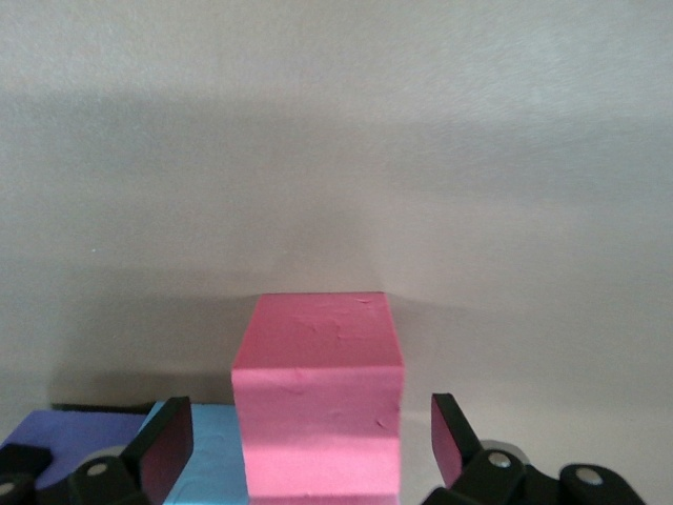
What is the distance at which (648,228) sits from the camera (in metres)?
0.18

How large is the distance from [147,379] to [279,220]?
0.362 feet

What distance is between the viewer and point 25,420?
0.20m

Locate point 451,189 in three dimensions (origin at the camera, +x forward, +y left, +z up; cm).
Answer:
(17.6, -4.9, 2.8)

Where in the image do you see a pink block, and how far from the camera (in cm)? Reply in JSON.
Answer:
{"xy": [317, 405], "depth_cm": 13.7}

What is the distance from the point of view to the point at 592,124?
167mm

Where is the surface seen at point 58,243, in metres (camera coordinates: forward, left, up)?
(0.182, 0.127, 0.005)

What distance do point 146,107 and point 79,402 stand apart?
6.18 inches

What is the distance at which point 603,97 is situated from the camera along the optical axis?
6.45 inches

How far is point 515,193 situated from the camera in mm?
177

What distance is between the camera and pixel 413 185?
6.89 inches

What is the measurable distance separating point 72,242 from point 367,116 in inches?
5.61

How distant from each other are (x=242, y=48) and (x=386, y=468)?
0.17m

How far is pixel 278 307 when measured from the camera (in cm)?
17.8

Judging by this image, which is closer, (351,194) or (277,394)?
(277,394)

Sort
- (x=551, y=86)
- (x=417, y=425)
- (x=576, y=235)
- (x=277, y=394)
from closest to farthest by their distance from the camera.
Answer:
(x=277, y=394) < (x=551, y=86) < (x=576, y=235) < (x=417, y=425)

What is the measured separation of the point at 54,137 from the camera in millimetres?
167

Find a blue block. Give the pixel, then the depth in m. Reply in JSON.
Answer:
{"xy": [205, 453], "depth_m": 0.182}
